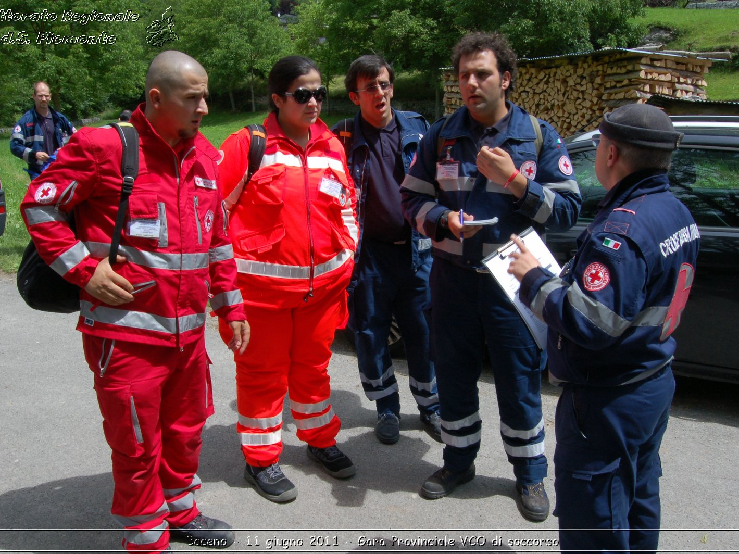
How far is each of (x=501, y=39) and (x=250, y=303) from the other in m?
1.80

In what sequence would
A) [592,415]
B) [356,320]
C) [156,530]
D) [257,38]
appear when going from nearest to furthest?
[592,415]
[156,530]
[356,320]
[257,38]

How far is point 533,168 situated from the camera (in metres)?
3.04

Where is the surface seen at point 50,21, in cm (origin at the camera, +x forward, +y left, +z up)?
(1849, 908, 730)

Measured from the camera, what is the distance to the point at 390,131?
390 cm

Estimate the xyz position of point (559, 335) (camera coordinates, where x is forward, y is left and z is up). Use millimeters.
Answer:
(2280, -669, -207)

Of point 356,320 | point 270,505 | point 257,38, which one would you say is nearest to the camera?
point 270,505

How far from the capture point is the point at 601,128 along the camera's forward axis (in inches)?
86.0

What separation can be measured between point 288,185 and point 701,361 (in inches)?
112

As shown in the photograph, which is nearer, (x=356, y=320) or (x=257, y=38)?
(x=356, y=320)

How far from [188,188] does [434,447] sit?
222 centimetres

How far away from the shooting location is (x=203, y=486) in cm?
346

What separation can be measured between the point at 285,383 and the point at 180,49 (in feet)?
167

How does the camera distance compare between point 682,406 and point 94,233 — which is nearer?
point 94,233

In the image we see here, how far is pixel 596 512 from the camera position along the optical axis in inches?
83.5

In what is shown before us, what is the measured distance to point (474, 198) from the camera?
308 cm

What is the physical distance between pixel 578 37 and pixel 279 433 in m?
29.3

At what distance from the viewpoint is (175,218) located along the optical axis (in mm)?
2592

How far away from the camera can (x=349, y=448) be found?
3.91 m

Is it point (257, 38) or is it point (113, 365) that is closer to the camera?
point (113, 365)

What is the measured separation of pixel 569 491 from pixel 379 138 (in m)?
2.37

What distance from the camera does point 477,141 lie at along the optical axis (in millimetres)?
3124

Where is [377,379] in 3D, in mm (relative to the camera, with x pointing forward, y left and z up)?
(4019, -52, -639)
